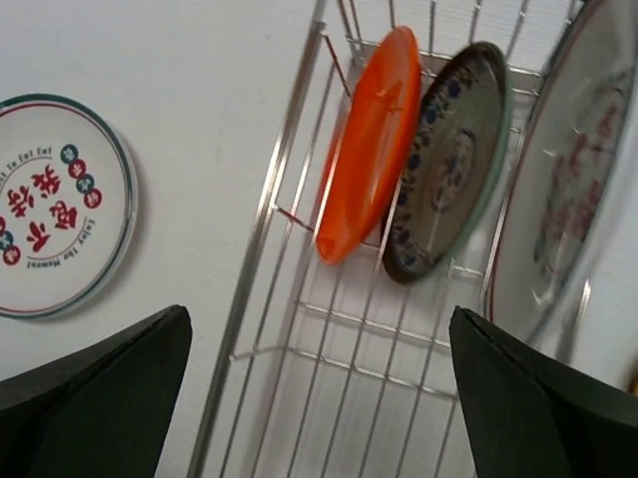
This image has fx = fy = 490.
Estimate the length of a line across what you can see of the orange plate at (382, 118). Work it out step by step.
Physical size ≈ 13.5 cm
Edges: (326, 262), (414, 38)
Apparent size = √((414 - 326)² + (262 - 38)²) = 241 px
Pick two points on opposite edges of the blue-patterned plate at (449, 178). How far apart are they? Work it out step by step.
Physical size ≈ 13.6 cm
Edges: (422, 276), (487, 43)
Apparent size = √((487 - 422)² + (276 - 43)²) = 242 px
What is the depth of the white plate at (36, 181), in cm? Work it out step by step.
Physical size ≈ 19.9 cm
Edges: (37, 94), (37, 316)
Apparent size = 316 - 94 = 222 px
Distance = focal length × physical size / apparent size = 490 × 19.9 / 222 = 43.9 cm
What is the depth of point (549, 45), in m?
0.394
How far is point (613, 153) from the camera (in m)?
0.214
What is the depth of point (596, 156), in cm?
23.7
